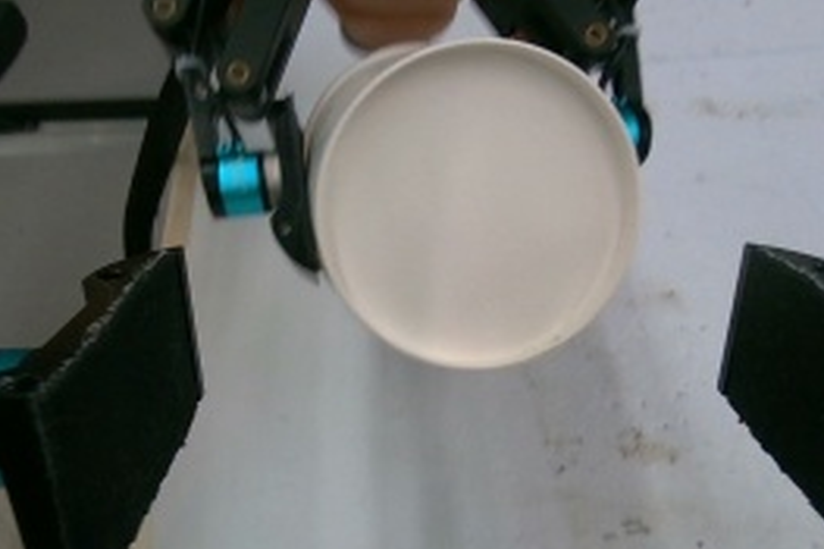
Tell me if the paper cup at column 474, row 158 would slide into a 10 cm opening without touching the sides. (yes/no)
Yes.

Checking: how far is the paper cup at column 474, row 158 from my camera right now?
Approximately 11.5 cm.

